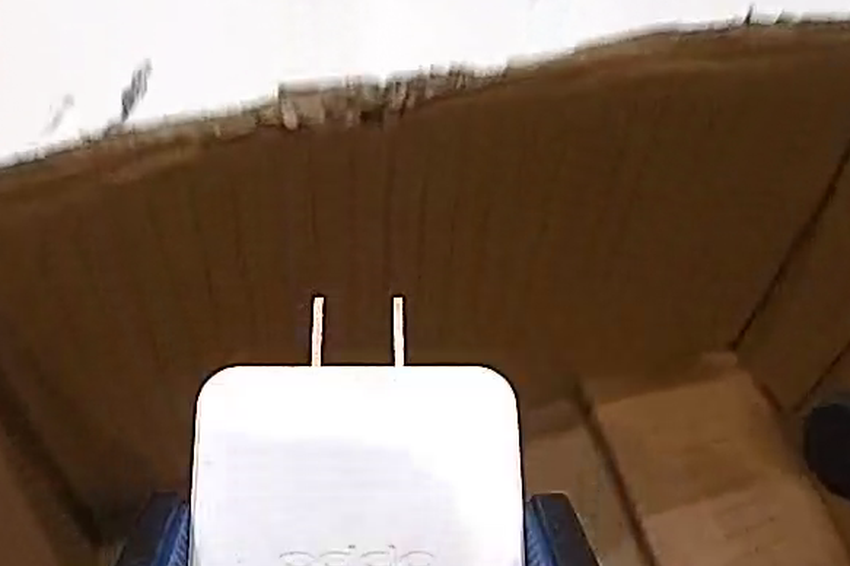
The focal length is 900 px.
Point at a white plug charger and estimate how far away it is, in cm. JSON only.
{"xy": [360, 501], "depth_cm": 11.1}
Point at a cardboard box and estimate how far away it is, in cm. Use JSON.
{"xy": [684, 238], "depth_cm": 22.2}
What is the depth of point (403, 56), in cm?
38.3
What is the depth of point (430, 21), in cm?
39.7
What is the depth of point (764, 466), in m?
0.262
